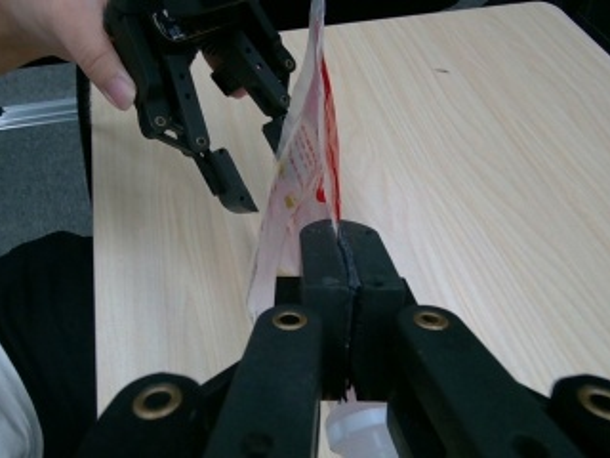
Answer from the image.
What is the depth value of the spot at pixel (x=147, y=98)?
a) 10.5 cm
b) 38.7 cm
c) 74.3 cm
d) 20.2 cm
d
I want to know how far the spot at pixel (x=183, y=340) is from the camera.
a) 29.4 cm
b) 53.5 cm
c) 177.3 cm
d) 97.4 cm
a
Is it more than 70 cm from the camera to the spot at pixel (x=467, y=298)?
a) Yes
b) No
b
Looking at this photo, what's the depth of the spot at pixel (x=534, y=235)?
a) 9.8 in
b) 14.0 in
b
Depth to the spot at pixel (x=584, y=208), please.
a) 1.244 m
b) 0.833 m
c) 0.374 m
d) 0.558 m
c
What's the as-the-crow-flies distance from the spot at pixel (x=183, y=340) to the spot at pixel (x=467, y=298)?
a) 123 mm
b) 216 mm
b
